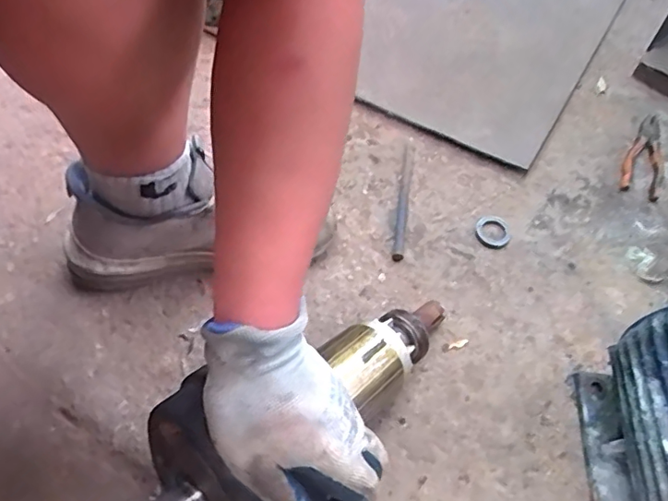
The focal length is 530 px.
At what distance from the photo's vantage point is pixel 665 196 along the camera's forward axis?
28.60 inches

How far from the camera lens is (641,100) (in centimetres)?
87.2

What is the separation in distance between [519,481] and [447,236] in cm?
30.8

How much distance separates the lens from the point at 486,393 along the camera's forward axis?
0.58 metres

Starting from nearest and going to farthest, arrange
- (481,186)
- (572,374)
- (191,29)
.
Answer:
(191,29)
(572,374)
(481,186)

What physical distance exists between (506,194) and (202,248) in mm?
424

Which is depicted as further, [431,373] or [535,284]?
[535,284]

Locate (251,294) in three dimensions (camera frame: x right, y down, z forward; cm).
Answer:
(-5.0, 2.7, 33.0)

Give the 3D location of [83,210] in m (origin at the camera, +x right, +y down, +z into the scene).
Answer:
(-0.257, -0.041, 0.560)

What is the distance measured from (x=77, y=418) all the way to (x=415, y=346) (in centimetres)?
34.0

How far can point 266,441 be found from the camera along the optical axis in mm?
324

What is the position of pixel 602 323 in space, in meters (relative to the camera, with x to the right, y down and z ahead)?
(0.327, 0.089, 0.634)

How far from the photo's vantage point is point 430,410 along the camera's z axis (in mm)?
554

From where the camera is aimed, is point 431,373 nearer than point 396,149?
Yes

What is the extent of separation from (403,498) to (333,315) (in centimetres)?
20.4

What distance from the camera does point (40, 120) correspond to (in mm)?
789

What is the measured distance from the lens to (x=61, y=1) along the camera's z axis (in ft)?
0.89

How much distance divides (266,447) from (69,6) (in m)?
0.26

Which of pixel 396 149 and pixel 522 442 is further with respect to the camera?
pixel 396 149

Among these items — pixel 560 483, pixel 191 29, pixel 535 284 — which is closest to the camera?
pixel 191 29

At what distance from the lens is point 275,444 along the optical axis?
32.4 centimetres

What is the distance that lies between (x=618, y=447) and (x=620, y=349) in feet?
0.32

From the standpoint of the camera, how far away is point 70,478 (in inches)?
19.78
